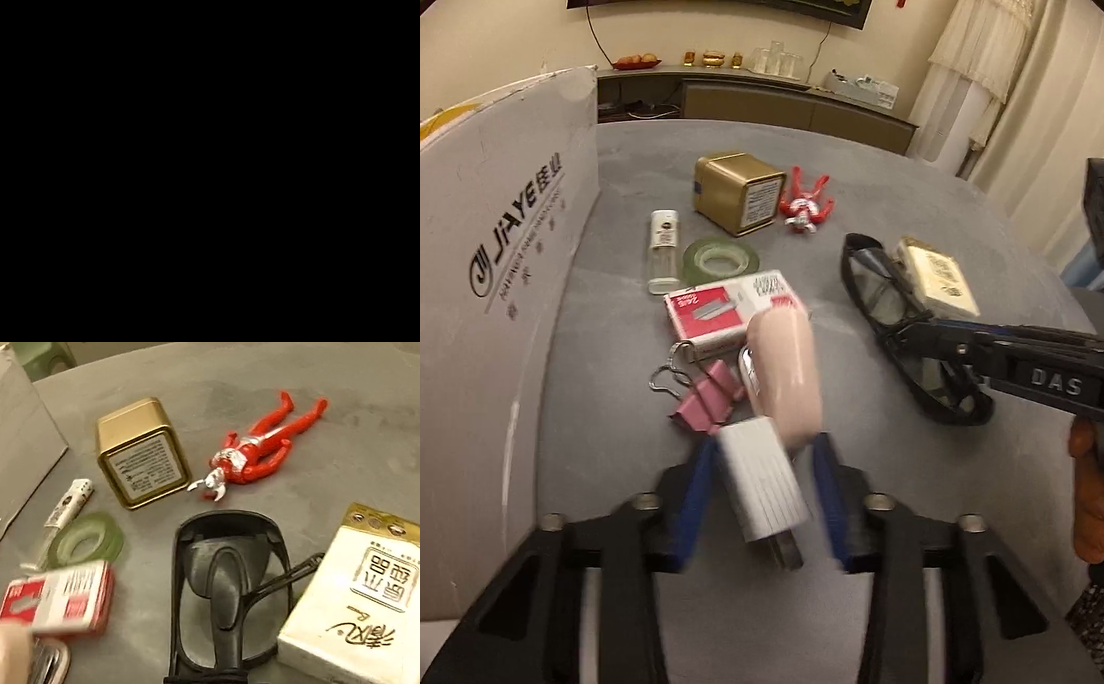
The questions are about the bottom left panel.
Q1. depth from camera for pixel [368, 350]
Answer in centimetres. Just the number.
A1. 34.1

Q2. As seen in the photo, which lies farther from the camera: pixel [234, 629] or pixel [58, 589]?
A2. pixel [58, 589]

Q3. which one is more distant the tissue pack at pixel [372, 607] or pixel [24, 354]
A3. pixel [24, 354]

Q4. Which one is farther, camera-wise: pixel [96, 600] or pixel [61, 362]?
A4. pixel [61, 362]

